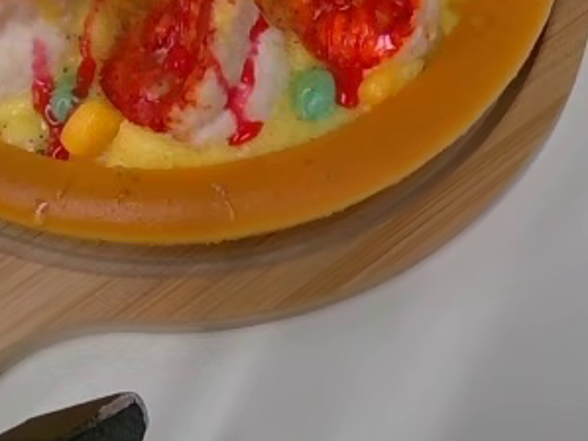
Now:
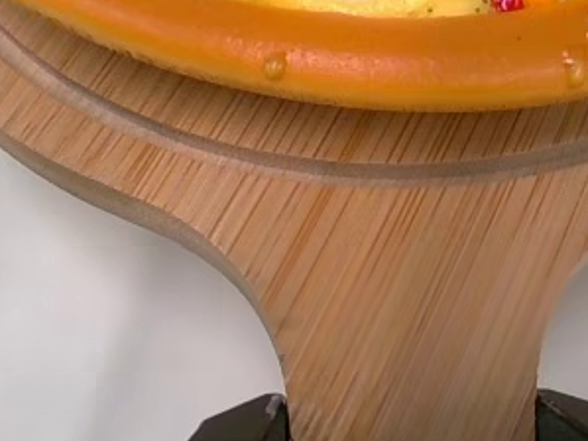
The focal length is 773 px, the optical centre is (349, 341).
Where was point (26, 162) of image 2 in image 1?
out of view
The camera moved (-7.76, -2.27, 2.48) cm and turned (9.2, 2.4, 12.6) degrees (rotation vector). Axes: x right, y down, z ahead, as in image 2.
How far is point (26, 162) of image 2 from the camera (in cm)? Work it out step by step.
Same point in image 1: out of view, so can't triangulate
Depth by eye: about 11.6 cm
